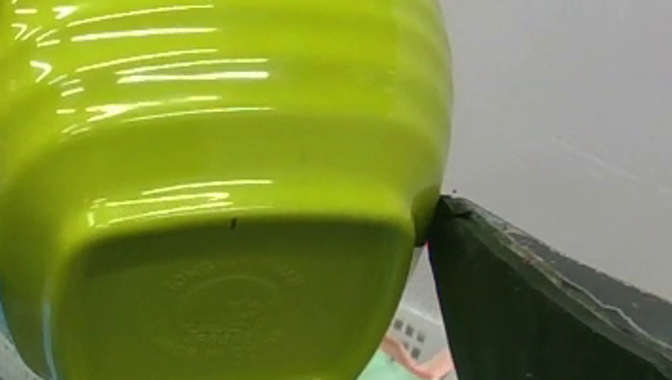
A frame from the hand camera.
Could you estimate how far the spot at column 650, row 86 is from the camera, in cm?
69 centimetres
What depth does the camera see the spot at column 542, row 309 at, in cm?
11 centimetres
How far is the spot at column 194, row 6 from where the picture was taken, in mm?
122 millimetres
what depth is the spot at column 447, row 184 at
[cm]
88 centimetres
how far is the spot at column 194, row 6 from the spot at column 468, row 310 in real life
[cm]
6 centimetres
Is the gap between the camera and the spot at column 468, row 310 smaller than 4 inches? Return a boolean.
False
